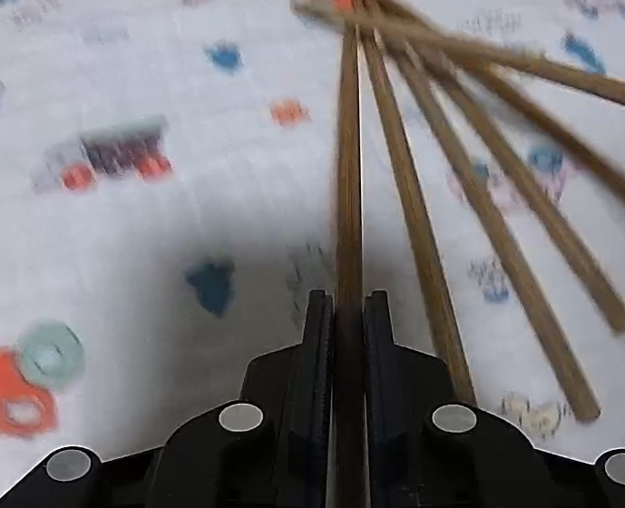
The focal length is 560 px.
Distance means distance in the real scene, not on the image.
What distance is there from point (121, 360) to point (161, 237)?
0.044 metres

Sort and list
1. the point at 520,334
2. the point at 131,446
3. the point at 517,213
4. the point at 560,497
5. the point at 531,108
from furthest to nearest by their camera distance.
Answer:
the point at 531,108
the point at 517,213
the point at 520,334
the point at 131,446
the point at 560,497

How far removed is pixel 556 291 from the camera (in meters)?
0.172

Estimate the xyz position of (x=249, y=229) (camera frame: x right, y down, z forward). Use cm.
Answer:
(-2.1, -0.8, 18.2)

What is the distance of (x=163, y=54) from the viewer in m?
0.227

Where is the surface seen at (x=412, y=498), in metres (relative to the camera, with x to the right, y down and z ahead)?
(0.013, 0.035, 0.073)

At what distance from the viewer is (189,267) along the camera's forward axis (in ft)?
0.569

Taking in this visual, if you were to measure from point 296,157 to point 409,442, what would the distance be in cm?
13.6

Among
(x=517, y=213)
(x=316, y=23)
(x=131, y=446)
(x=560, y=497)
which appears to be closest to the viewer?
(x=560, y=497)

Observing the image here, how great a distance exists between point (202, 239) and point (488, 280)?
93mm

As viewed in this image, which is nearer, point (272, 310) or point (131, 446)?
point (131, 446)

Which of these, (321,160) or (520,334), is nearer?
(520,334)

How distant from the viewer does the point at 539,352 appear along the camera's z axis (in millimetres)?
161

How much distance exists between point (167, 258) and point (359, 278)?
2.41 inches

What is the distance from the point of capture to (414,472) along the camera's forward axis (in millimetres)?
77

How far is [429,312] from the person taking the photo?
0.167 meters

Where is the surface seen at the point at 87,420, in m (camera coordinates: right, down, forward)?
(-0.063, 0.049, 0.145)

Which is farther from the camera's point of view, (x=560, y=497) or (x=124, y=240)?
(x=124, y=240)

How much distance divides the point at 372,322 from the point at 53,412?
0.321 feet

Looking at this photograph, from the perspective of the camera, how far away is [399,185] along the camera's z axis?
0.193 metres

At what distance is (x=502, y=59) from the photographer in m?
0.203

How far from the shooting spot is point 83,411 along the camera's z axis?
146 mm
